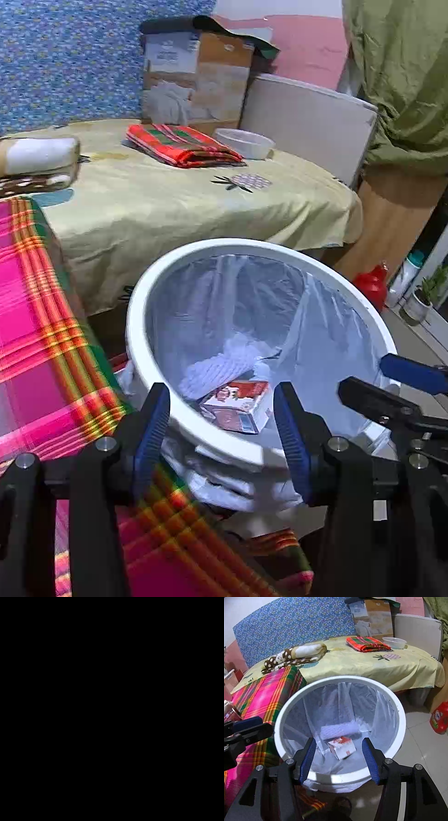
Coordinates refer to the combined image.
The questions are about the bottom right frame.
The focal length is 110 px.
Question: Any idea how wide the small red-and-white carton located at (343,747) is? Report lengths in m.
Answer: approx. 0.057 m

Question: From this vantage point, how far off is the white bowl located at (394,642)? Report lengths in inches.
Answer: approx. 25.8 in

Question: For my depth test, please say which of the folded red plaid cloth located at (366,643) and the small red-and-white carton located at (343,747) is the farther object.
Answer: the folded red plaid cloth

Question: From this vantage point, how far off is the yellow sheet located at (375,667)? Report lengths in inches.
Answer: approx. 18.6 in

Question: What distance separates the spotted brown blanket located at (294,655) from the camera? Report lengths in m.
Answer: approx. 0.600 m

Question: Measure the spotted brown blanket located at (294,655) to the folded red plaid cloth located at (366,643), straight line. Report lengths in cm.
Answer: approx. 49.1 cm

